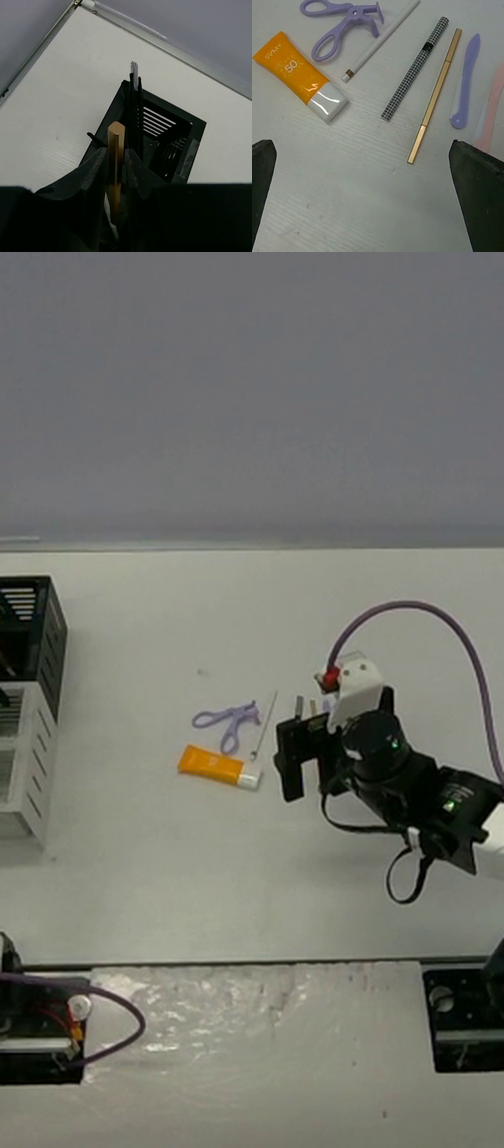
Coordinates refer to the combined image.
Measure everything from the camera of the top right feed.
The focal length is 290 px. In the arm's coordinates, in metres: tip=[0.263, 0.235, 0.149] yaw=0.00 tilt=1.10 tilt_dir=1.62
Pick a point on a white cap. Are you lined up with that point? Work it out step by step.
White cap: pixel (327, 102)
Spot straight below the gripper: (379, 162)
Offset right in the image ~ -0.051 m
Offset up in the image ~ 0.060 m
Image right, in the arm's axes = (cos(yaw), sin(yaw)) = (cos(0.00), sin(0.00)) = (1.000, 0.000)
Image up, in the arm's axes = (-sin(yaw), cos(yaw)) = (0.000, 1.000)
Move = offset right * image right + offset up * image up = -0.051 * (1.000, 0.000) + 0.060 * (0.000, 1.000) = (-0.051, 0.060) m
New position = tip + move = (0.263, 0.235) + (-0.051, 0.060) = (0.212, 0.295) m
Distance to move = sqrt((-0.051)**2 + 0.060**2) = 0.079 m
Lined up (within 0.02 m)? 0.079 >= 0.02, so no
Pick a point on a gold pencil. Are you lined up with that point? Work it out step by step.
Gold pencil: pixel (435, 96)
Spot straight below the gripper: (379, 162)
Offset right in the image ~ 0.058 m
Offset up in the image ~ 0.065 m
Image right, in the arm's axes = (cos(yaw), sin(yaw)) = (cos(0.00), sin(0.00)) = (1.000, 0.000)
Image up, in the arm's axes = (-sin(yaw), cos(yaw)) = (0.000, 1.000)
Move = offset right * image right + offset up * image up = 0.058 * (1.000, 0.000) + 0.065 * (0.000, 1.000) = (0.058, 0.065) m
New position = tip + move = (0.263, 0.235) + (0.058, 0.065) = (0.321, 0.300) m
Distance to move = sqrt(0.058**2 + 0.065**2) = 0.087 m
Lined up (within 0.02 m)? 0.087 >= 0.02, so no
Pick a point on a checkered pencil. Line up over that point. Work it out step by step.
Checkered pencil: pixel (416, 69)
Spot straight below the gripper: (379, 162)
Offset right in the image ~ 0.041 m
Offset up in the image ~ 0.094 m
Image right, in the arm's axes = (cos(yaw), sin(yaw)) = (cos(0.00), sin(0.00)) = (1.000, 0.000)
Image up, in the arm's axes = (-sin(yaw), cos(yaw)) = (0.000, 1.000)
Move = offset right * image right + offset up * image up = 0.041 * (1.000, 0.000) + 0.094 * (0.000, 1.000) = (0.041, 0.094) m
New position = tip + move = (0.263, 0.235) + (0.041, 0.094) = (0.304, 0.329) m
Distance to move = sqrt(0.041**2 + 0.094**2) = 0.103 m
Lined up already (within 0.02 m)? 0.103 >= 0.02, so no
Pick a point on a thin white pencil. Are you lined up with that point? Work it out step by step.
Thin white pencil: pixel (383, 39)
Spot straight below the gripper: (379, 162)
Offset right in the image ~ 0.007 m
Offset up in the image ~ 0.131 m
Image right, in the arm's axes = (cos(yaw), sin(yaw)) = (cos(0.00), sin(0.00)) = (1.000, 0.000)
Image up, in the arm's axes = (-sin(yaw), cos(yaw)) = (0.000, 1.000)
Move = offset right * image right + offset up * image up = 0.007 * (1.000, 0.000) + 0.131 * (0.000, 1.000) = (0.007, 0.131) m
New position = tip + move = (0.263, 0.235) + (0.007, 0.131) = (0.270, 0.366) m
Distance to move = sqrt(0.007**2 + 0.131**2) = 0.131 m
Lined up (within 0.02 m)? 0.131 >= 0.02, so no
